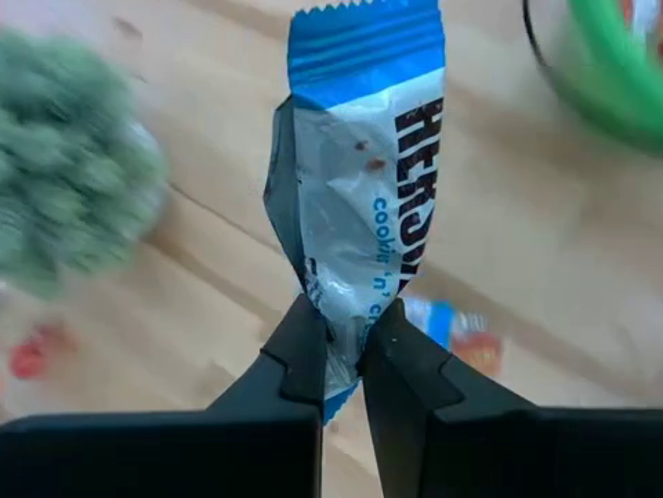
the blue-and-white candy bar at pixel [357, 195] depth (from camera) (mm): 78
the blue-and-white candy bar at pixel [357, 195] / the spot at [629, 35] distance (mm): 111
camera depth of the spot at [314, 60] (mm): 69
